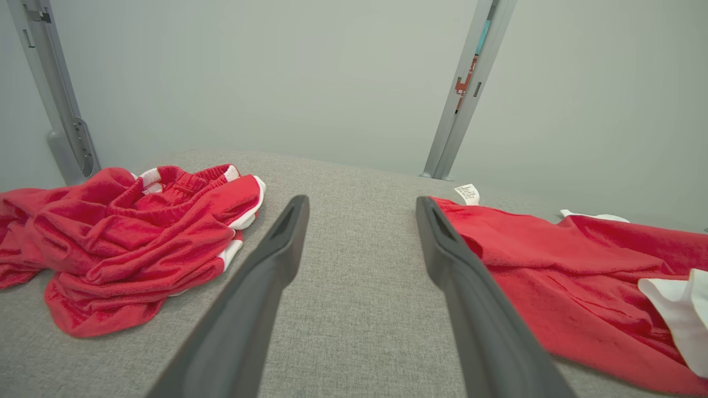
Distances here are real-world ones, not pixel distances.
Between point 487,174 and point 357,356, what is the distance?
2.334ft

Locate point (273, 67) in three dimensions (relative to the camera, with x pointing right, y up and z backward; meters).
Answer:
(-0.191, 0.294, -0.637)

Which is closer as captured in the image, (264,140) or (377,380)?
(377,380)

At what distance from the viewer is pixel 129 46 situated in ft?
2.02

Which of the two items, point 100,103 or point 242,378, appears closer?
point 242,378

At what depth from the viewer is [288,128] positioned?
0.71m

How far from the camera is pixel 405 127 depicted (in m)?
0.70

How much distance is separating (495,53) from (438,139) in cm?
23.2

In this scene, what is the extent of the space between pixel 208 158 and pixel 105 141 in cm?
60.4

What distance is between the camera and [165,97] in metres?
0.68

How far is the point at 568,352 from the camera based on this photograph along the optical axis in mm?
197

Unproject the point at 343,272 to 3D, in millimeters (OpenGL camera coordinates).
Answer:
(-10, -73, -240)

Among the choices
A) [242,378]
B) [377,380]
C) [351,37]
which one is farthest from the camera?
[351,37]

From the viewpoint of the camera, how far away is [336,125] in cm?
70.6

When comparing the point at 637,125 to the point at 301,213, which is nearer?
the point at 301,213

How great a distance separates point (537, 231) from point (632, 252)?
0.381 ft

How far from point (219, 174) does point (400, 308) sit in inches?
8.81

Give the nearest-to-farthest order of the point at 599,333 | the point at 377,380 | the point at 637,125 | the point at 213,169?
the point at 377,380 → the point at 599,333 → the point at 213,169 → the point at 637,125

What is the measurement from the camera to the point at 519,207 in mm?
403

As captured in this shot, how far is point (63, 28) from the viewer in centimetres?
59.3

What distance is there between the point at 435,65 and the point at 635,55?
475 millimetres

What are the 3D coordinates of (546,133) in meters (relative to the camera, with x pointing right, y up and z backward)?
(0.506, 0.150, -0.700)

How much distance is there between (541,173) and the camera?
2.480 ft
